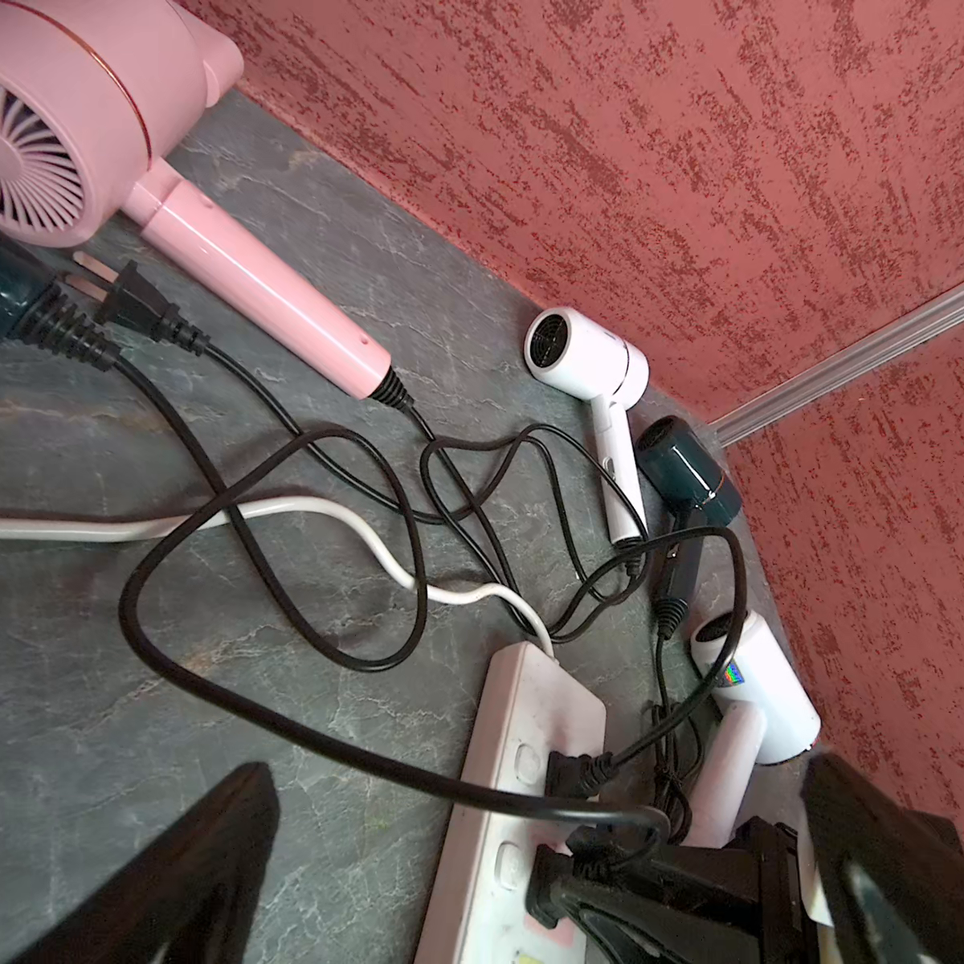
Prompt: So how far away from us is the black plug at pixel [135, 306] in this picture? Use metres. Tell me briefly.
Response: Roughly 0.230 metres.

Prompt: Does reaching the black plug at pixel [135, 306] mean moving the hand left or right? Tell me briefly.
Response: Confirmed: left.

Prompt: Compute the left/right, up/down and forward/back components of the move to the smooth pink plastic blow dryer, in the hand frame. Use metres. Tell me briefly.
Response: Estimate: 0.173 metres to the left, 0.113 metres up and 0.160 metres forward.

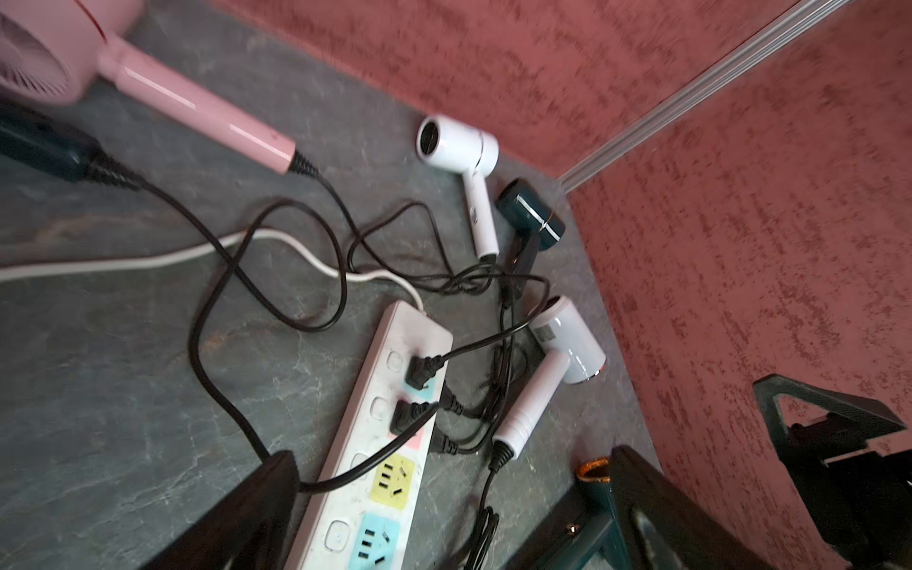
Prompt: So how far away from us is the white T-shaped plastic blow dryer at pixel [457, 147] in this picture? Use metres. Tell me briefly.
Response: Roughly 0.459 metres.

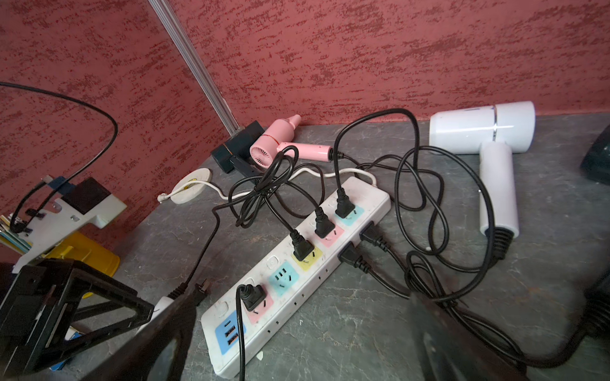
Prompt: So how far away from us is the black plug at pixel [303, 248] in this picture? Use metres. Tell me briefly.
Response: Roughly 0.288 metres.

